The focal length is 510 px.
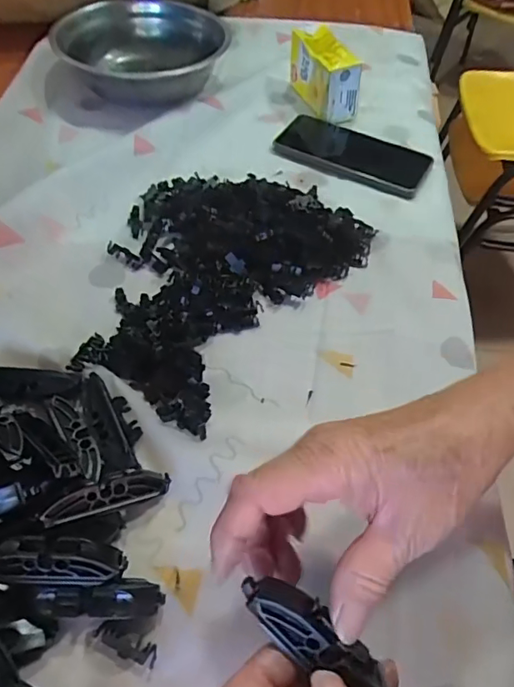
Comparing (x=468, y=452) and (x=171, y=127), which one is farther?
(x=171, y=127)

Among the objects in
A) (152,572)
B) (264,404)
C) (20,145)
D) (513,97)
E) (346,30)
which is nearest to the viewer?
(152,572)

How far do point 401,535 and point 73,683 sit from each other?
0.188 metres

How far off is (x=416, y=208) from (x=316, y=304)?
6.58 inches

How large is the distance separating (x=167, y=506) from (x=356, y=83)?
50.2 centimetres

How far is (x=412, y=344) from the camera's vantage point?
41.1cm

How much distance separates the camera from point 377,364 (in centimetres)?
39.8

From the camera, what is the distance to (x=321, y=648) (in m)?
0.211

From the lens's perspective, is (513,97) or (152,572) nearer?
(152,572)

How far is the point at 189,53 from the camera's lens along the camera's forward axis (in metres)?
0.674

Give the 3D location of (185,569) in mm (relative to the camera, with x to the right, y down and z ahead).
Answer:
(-42, 134, 299)

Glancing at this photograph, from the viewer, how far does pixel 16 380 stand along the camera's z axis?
1.166ft

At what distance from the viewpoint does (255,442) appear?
1.125 ft

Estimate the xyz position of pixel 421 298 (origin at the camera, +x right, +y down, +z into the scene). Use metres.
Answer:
(0.141, -0.039, 0.441)

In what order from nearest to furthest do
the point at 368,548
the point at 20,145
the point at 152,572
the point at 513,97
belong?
the point at 368,548
the point at 152,572
the point at 20,145
the point at 513,97

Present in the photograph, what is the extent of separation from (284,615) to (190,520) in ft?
0.378

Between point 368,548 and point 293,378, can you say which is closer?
point 368,548

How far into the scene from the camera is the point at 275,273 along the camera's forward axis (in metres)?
0.456

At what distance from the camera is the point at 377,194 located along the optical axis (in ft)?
1.729

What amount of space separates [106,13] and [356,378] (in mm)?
570

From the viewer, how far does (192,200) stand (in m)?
0.473

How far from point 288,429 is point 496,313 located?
100.1 cm

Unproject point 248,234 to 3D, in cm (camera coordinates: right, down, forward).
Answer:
(-0.7, -9.3, 44.5)
